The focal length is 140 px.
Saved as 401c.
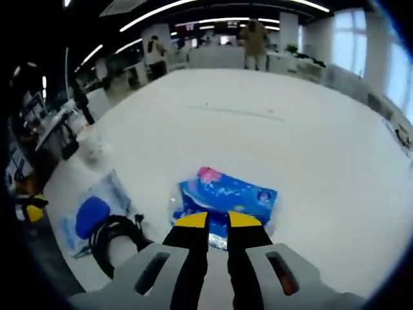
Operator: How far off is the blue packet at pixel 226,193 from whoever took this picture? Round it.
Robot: roughly 19 centimetres
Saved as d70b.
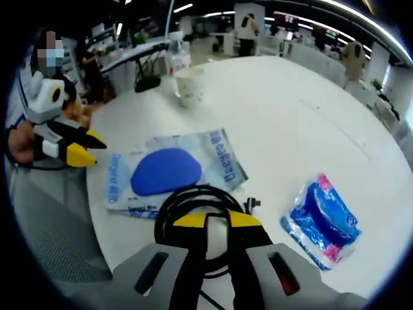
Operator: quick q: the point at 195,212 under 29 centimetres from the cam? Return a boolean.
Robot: true
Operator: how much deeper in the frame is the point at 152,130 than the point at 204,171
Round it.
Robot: roughly 7 centimetres
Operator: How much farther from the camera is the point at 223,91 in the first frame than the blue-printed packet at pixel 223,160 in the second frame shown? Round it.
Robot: 30 centimetres
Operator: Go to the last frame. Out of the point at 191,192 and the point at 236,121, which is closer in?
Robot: the point at 191,192
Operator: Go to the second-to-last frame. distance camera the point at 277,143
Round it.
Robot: roughly 27 centimetres
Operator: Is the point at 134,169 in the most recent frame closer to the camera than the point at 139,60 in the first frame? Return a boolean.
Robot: true
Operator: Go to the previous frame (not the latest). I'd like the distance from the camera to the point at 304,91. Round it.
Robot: roughly 51 centimetres
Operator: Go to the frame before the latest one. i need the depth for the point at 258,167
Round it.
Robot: roughly 23 centimetres
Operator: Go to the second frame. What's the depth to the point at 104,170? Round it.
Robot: roughly 20 centimetres
